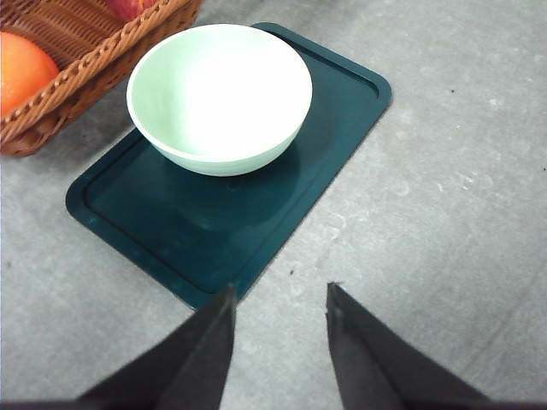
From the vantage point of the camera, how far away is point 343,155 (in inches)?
12.89

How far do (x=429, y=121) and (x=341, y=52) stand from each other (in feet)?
0.376

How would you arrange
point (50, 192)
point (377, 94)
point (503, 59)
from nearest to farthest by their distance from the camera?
point (50, 192) → point (377, 94) → point (503, 59)

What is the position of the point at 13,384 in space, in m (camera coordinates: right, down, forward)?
(-0.170, 0.115, 0.245)

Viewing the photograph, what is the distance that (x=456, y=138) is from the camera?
346 mm

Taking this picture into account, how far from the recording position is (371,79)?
1.196 feet

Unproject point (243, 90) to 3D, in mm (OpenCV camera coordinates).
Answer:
(-33, -98, 336)

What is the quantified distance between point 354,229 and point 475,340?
11.2cm

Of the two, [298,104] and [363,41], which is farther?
[363,41]

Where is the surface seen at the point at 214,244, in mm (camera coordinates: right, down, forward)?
(-49, 31, 289)

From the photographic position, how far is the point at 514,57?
397 millimetres

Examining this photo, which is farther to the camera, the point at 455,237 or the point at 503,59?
the point at 503,59

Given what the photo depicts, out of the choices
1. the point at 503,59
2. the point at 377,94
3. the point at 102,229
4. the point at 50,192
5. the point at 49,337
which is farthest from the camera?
the point at 503,59

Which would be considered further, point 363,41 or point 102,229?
point 363,41

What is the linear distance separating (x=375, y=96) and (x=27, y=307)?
327 mm

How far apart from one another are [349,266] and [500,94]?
235mm

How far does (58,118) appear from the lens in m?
0.317

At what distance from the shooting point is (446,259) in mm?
294

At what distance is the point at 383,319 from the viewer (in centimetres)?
27.2

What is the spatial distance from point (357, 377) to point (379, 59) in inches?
14.26

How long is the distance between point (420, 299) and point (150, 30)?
0.990ft

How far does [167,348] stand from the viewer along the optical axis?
0.084 meters

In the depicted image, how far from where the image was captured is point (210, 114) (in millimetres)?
332
